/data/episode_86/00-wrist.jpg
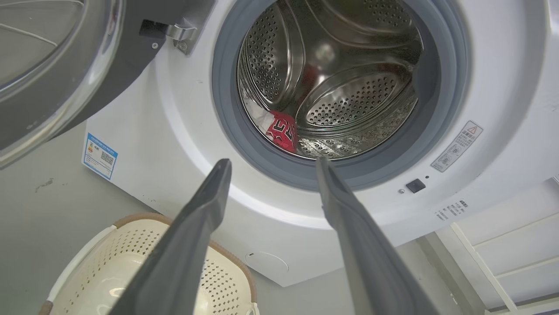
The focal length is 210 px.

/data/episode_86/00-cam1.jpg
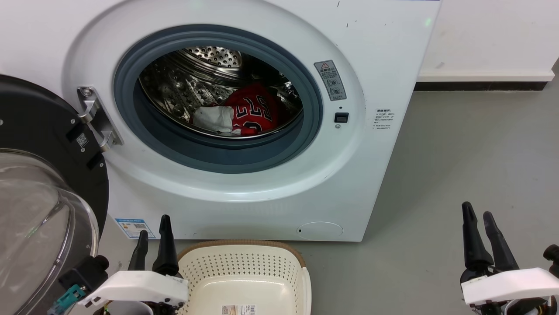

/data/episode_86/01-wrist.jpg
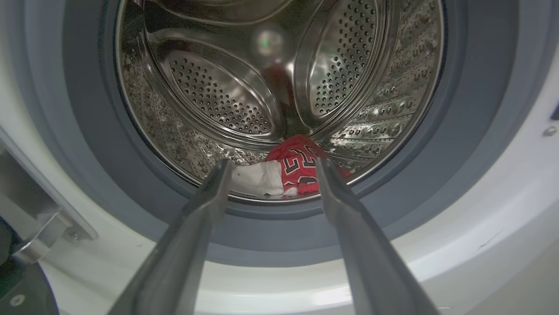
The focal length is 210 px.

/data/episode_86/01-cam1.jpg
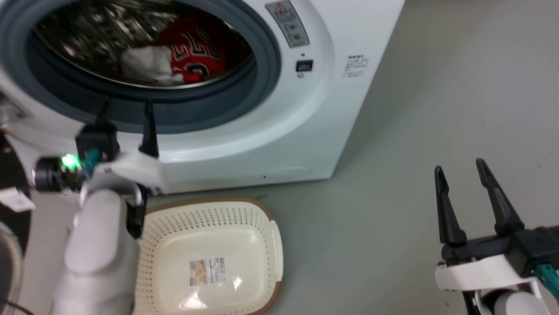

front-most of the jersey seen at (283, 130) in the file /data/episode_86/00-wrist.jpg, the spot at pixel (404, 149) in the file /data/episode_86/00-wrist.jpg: the spot at pixel (404, 149) in the file /data/episode_86/00-wrist.jpg
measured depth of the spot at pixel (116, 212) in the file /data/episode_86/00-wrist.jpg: 19.3in
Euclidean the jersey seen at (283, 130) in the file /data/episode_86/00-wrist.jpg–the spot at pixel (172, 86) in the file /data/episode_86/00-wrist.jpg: 10.9in
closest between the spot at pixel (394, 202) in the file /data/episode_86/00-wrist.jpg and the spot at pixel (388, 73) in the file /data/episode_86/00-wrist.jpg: the spot at pixel (394, 202) in the file /data/episode_86/00-wrist.jpg
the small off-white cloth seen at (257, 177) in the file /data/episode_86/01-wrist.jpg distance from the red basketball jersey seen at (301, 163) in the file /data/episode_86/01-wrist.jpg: 3.2in
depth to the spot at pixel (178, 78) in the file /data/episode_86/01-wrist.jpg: 19.8in
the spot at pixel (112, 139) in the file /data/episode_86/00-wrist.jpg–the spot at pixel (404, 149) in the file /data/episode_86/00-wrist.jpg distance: 20.6in
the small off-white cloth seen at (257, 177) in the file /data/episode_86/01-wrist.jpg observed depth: 14.9in
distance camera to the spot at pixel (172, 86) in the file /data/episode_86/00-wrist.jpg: 13.4in
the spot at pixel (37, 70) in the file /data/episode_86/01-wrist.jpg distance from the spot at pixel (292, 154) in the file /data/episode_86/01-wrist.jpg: 13.2in
